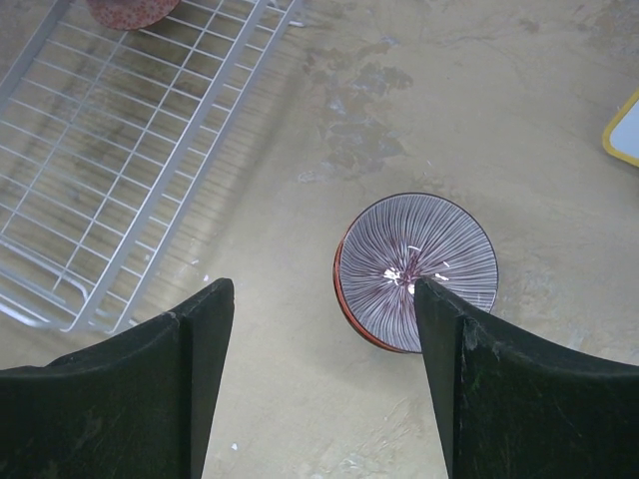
### How far do the fingertips need to slide left or right to match up with the purple striped bowl located at (419, 264)?
A) right by 7.3 cm
B) left by 7.3 cm
A) right by 7.3 cm

### How far should I advance the hand so its fingertips are level with the purple striped bowl located at (419, 264)?
A) 9.4 cm
B) 5.9 cm
C) 3.7 cm
A) 9.4 cm

